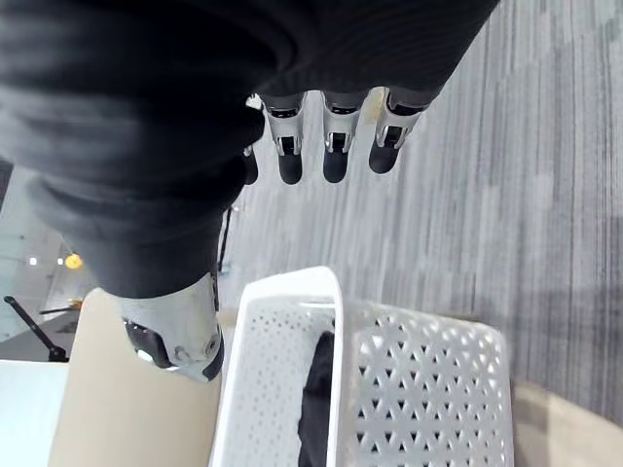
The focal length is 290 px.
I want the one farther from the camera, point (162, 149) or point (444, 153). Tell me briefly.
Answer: Looks like point (444, 153).
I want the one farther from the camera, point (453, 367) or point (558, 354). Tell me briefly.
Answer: Looks like point (558, 354).
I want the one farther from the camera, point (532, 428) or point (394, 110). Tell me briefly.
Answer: Looks like point (532, 428).
